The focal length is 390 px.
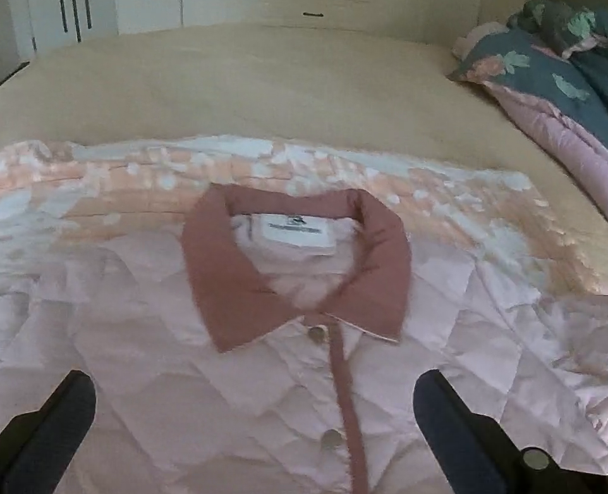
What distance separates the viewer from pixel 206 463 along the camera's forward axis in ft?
0.72

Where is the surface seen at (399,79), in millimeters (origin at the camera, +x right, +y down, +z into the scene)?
(262, -442, 946)

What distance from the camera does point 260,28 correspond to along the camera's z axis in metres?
1.23

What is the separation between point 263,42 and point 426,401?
119.4 cm

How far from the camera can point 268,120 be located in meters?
0.64

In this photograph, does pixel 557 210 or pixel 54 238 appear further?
pixel 557 210

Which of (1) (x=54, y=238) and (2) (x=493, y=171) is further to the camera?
(2) (x=493, y=171)

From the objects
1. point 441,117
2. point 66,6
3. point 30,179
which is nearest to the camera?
point 30,179

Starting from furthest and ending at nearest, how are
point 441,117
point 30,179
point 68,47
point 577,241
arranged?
point 68,47 → point 441,117 → point 577,241 → point 30,179

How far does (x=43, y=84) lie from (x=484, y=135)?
3.429 feet

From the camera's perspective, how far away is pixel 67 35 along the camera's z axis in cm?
216.7

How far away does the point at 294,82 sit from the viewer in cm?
80.7

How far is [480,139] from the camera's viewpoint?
729 mm

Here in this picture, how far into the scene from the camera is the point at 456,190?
0.54 m

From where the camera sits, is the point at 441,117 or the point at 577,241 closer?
the point at 577,241

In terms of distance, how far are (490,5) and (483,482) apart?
2825 millimetres

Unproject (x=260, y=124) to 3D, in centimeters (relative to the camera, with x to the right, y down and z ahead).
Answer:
(-7.0, -20.5, 62.7)

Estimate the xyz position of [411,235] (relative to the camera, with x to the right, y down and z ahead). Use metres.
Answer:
(0.117, -0.013, 0.410)

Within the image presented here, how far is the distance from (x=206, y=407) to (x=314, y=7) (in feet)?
7.68

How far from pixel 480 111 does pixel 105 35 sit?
8.511 feet

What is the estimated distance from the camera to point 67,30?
2.14 metres

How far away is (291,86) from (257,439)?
72.2 cm

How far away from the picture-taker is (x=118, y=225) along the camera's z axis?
40.2 centimetres
